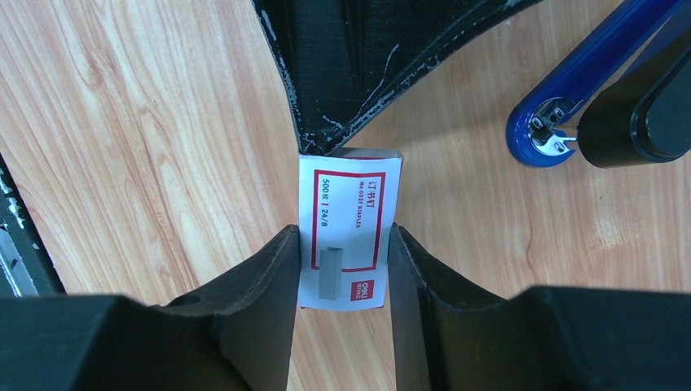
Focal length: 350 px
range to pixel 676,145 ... 5 in
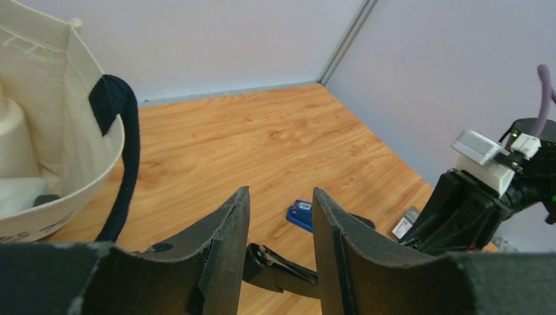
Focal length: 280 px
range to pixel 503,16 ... 26 in
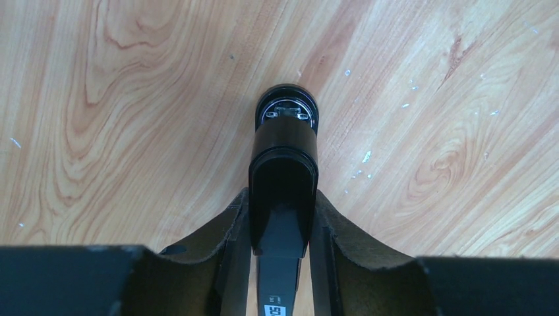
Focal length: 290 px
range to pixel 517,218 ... 8 in
